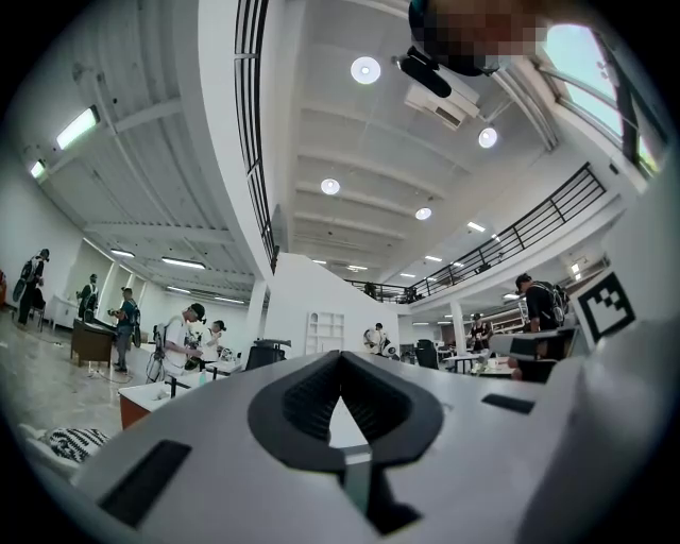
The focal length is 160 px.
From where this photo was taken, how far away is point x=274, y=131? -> 281 centimeters.
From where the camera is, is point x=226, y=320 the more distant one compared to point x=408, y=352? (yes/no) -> No.
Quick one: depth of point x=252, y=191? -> 248 centimeters.
